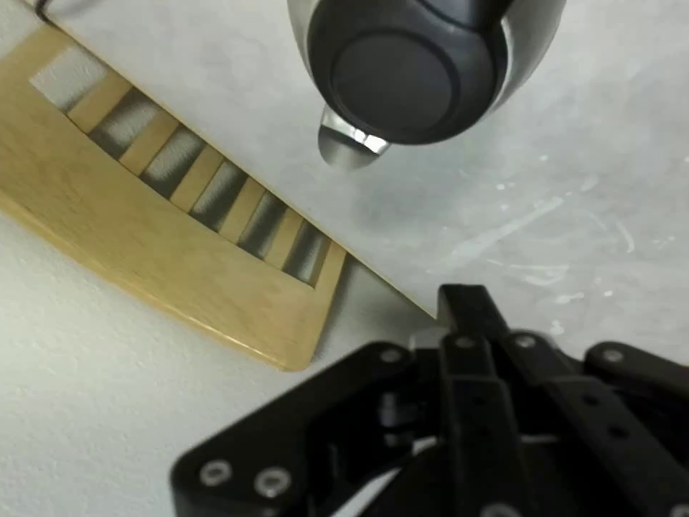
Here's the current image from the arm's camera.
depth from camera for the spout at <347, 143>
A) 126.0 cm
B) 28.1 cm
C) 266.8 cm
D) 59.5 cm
B
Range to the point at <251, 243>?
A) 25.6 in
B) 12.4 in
A
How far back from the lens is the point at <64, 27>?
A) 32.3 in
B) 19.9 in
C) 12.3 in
B
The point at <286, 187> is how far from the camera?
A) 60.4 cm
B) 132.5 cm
A
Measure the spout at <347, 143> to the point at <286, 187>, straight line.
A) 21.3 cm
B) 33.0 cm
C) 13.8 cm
B
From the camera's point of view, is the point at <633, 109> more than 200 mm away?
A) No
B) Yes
B
